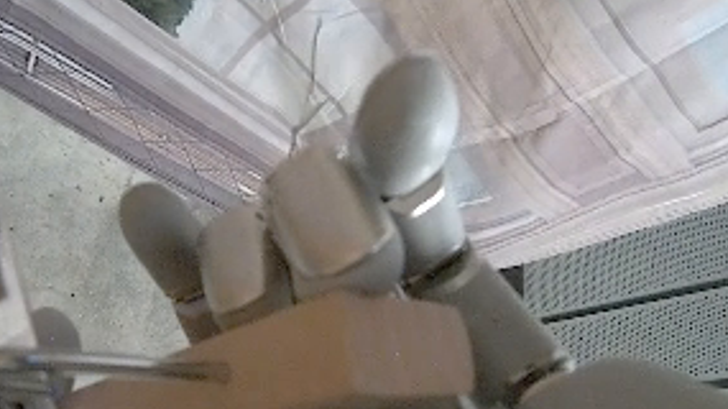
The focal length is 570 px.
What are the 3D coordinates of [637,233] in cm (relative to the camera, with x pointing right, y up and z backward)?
(60.8, -7.7, -143.5)

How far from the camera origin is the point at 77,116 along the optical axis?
0.638m

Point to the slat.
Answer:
(305, 392)

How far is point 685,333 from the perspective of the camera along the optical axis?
1.261m

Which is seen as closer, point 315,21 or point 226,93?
point 315,21

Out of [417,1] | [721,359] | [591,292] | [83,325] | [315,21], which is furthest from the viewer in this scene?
[591,292]

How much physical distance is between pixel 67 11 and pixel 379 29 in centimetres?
30.2

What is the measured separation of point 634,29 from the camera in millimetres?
429

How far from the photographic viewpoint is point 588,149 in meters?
0.526

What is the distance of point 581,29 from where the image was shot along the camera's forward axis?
0.437 m

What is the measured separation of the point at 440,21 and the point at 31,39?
0.404 meters

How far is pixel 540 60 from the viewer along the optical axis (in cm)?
46.4

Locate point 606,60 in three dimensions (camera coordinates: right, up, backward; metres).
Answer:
(0.162, 0.086, -0.451)

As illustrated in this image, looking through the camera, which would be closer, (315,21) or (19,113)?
(315,21)

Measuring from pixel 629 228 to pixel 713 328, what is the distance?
0.758 m

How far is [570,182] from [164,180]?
0.467m

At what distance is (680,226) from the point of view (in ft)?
4.528

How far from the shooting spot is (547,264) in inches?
60.74
